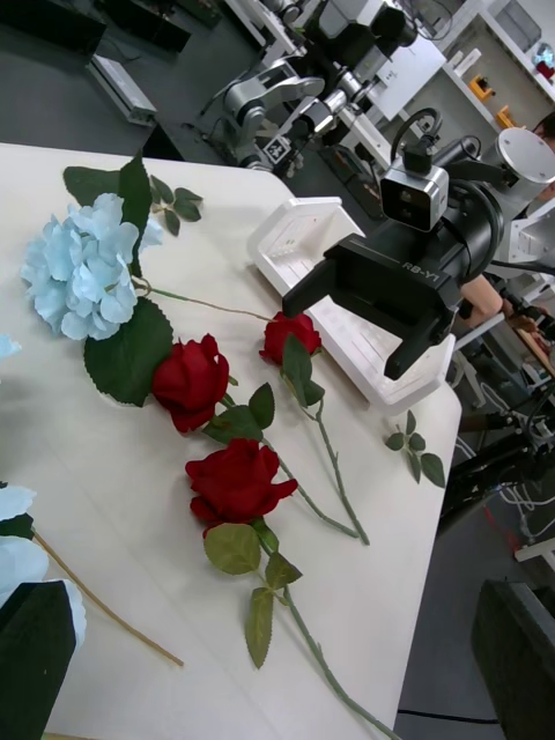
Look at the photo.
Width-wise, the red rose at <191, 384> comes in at 7.9 centimeters.
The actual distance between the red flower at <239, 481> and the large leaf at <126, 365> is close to 14.5 centimeters.
